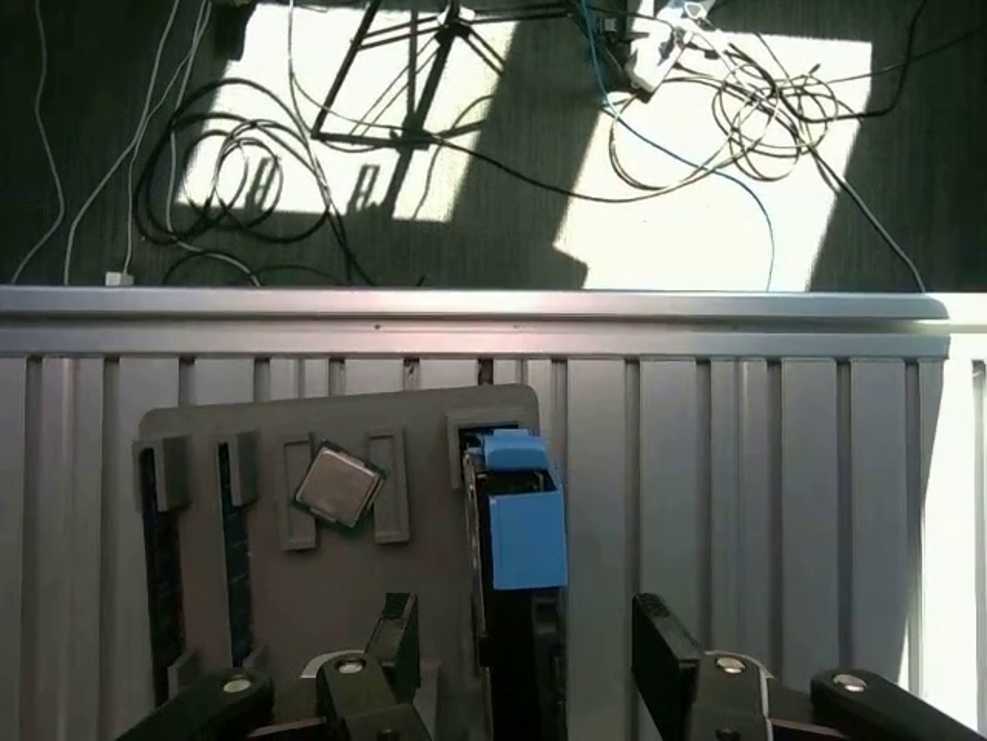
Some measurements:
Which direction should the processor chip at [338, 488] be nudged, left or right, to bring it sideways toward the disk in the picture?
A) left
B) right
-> B
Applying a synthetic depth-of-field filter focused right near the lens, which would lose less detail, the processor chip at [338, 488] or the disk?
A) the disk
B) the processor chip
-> A
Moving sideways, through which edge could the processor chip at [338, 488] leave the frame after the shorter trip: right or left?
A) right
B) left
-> B
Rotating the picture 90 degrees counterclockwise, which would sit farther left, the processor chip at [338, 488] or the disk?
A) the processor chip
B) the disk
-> A
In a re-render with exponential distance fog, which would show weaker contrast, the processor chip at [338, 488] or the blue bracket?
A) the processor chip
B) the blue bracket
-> A
